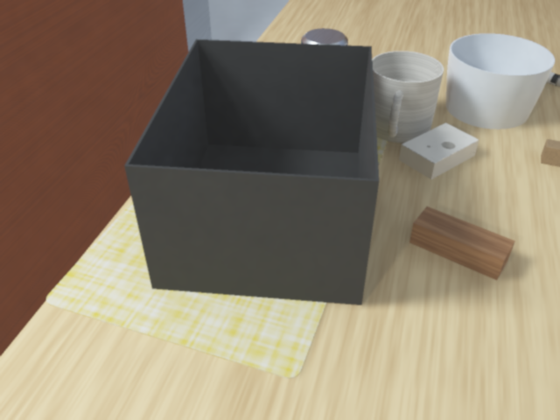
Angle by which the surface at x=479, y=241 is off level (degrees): 0°
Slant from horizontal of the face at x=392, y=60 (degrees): 90°
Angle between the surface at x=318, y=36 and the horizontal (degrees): 0°
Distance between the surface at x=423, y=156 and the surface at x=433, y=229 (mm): 132 millimeters
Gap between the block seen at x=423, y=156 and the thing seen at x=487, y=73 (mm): 51 millimeters
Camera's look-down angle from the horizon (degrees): 40°
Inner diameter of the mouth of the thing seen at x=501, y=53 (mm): 126 millimeters
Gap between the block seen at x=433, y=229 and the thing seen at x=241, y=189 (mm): 48 millimeters
